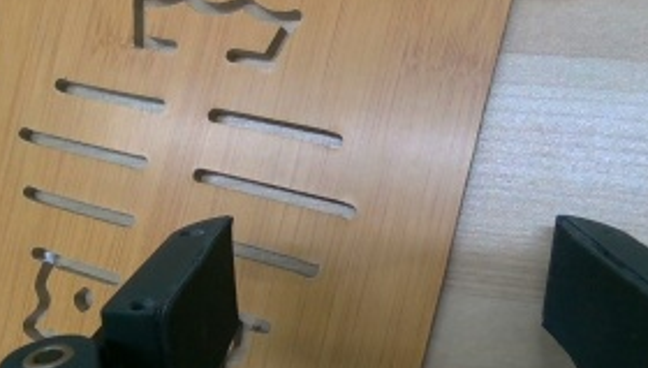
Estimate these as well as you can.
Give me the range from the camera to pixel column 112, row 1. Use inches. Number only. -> 6
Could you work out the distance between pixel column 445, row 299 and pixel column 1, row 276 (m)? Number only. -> 0.12
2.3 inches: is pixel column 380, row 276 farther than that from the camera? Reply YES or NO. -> YES
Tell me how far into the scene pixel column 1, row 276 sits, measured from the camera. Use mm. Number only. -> 142
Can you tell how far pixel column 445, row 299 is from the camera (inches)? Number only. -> 4
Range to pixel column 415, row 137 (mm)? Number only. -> 114
